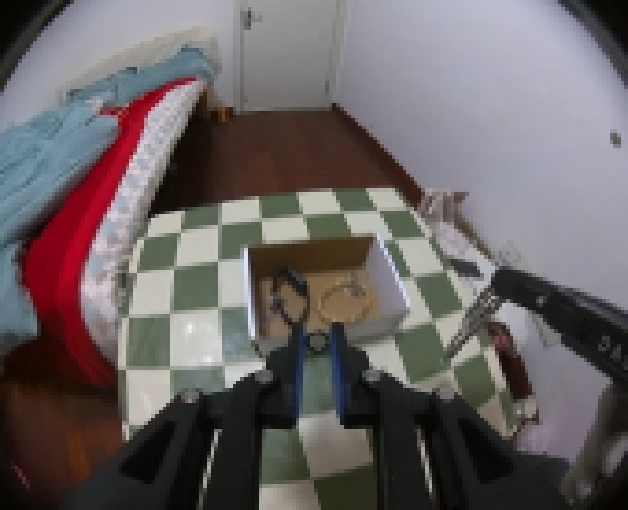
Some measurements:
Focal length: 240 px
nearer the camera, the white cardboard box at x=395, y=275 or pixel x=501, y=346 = white cardboard box at x=395, y=275
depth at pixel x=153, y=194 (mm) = 503
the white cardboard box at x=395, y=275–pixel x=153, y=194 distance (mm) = 597
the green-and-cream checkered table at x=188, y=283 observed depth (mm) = 325
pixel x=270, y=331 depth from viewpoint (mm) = 299
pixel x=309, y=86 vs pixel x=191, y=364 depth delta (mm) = 1517
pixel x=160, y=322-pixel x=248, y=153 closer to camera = pixel x=160, y=322
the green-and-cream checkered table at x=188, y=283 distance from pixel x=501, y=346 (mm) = 863
